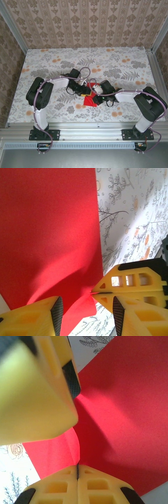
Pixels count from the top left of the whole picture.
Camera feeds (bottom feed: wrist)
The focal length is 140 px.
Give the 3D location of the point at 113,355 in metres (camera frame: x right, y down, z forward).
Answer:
(0.023, -0.050, 0.105)

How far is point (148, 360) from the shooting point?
0.314 feet

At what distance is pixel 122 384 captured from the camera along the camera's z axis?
0.101 meters

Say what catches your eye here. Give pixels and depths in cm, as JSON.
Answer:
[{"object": "sheet", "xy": [130, 413], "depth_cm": 9.6}]

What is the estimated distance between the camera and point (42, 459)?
120mm

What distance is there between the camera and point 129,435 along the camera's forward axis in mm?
95

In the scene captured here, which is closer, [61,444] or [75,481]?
[75,481]

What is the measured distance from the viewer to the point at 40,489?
0.200ft

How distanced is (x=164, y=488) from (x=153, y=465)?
0.014 metres

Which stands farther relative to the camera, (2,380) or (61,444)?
(61,444)

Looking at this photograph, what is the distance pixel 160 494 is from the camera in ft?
0.280

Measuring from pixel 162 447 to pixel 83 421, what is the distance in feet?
0.183

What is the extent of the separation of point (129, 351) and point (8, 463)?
0.150 meters

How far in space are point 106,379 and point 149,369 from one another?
30 millimetres

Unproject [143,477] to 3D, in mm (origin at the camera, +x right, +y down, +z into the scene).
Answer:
(38, 37, 89)

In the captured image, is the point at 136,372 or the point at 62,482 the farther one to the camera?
the point at 136,372

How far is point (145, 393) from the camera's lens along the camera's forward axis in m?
0.094

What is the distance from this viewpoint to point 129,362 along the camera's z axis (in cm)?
10.0
